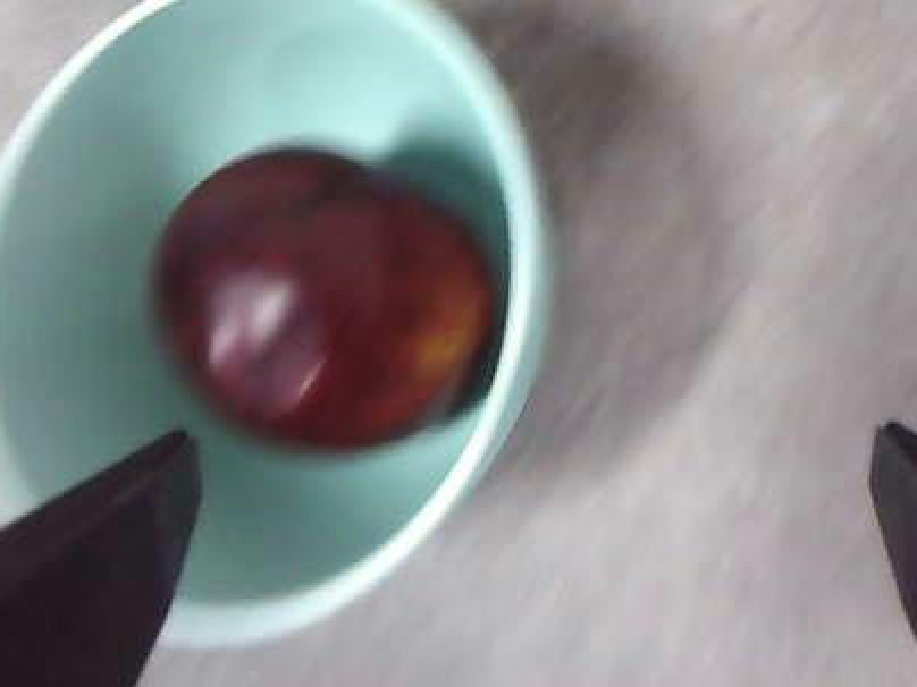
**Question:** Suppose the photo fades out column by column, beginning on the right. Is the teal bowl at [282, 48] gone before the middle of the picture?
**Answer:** no

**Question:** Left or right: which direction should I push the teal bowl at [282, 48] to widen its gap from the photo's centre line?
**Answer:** left

